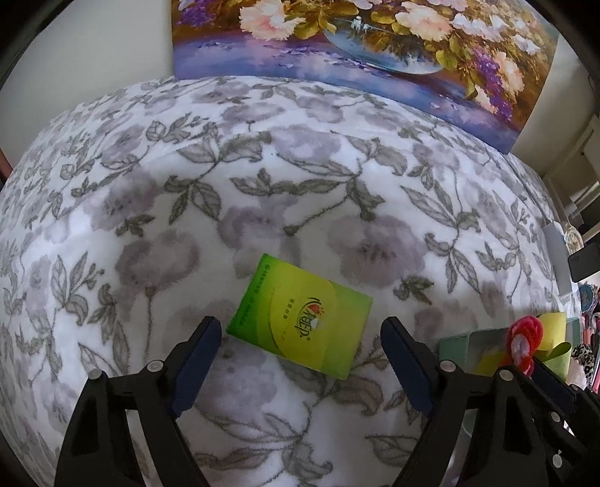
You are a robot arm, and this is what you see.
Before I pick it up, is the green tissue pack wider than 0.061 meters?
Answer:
No.
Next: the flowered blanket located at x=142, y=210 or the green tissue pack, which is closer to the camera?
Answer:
green tissue pack
